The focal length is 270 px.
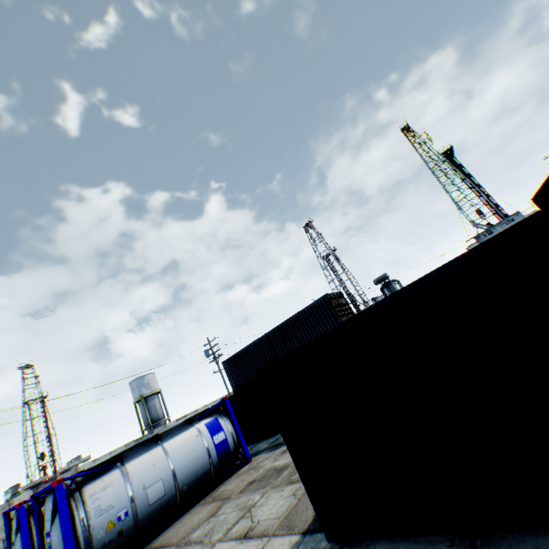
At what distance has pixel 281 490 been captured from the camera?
302 inches

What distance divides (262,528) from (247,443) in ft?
39.8

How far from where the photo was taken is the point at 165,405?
45156mm

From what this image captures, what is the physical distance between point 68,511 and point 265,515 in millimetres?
5884

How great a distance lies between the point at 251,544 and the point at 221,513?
3123 mm

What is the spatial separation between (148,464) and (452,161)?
65.0 meters

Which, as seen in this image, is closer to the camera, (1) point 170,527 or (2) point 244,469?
(1) point 170,527

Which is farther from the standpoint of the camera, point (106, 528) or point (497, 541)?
point (106, 528)

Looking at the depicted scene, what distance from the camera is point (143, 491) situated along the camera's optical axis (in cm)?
930

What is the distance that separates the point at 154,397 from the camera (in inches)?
1758

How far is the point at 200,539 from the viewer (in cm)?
728

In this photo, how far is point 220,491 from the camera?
10359mm

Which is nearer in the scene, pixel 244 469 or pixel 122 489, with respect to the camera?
pixel 122 489

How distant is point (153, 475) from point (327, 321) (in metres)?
12.5

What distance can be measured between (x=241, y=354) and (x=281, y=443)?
35.7 feet

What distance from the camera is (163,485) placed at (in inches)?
386

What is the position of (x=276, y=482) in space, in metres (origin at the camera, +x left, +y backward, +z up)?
(-0.07, -8.42, -6.38)

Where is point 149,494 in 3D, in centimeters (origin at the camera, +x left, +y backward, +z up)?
(427, -939, -753)

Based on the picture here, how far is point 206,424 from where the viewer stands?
1226 centimetres

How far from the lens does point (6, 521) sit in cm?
1188

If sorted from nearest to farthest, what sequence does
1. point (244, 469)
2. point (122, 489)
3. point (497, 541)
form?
point (497, 541) < point (122, 489) < point (244, 469)

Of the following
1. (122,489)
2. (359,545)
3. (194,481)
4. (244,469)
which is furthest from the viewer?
(244,469)

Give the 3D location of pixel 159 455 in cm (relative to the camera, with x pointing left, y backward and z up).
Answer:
(432, -1028, -680)
